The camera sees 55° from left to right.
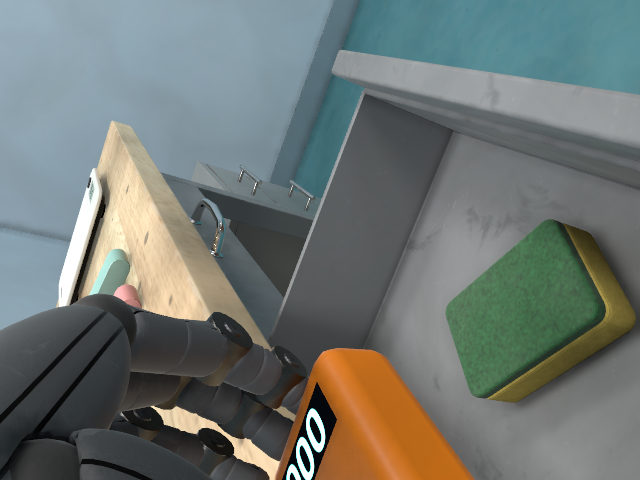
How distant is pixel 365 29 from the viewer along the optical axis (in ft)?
7.622

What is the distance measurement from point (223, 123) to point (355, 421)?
234.7cm

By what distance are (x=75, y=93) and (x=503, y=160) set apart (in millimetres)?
2059

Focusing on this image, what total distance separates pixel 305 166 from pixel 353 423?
240.1 cm

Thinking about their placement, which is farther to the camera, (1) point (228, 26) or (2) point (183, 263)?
(1) point (228, 26)

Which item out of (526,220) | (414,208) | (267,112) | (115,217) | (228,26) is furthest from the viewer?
(267,112)

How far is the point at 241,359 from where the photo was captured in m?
0.151

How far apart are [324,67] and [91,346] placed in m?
2.472

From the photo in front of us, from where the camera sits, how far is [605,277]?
1.025 ft

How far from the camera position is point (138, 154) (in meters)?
0.870

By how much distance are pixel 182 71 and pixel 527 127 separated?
85.33 inches

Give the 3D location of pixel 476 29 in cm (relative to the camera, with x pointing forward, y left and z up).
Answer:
(171.9, -44.1, 59.3)

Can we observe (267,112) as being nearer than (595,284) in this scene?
No

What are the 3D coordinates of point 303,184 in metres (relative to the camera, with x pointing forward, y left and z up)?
(2.485, 0.067, 0.226)

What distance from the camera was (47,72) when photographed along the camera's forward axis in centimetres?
210.5

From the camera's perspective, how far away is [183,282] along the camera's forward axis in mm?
469

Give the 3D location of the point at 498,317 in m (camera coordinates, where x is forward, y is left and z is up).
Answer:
(0.343, -0.100, -0.044)

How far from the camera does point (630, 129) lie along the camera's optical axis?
20.5 cm

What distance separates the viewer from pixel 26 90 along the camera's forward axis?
2.099 meters

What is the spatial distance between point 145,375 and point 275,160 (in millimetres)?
2416

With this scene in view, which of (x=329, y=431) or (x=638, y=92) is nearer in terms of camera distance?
(x=329, y=431)

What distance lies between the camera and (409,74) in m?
0.335

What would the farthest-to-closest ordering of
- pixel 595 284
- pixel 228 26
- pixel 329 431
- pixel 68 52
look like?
pixel 228 26
pixel 68 52
pixel 595 284
pixel 329 431
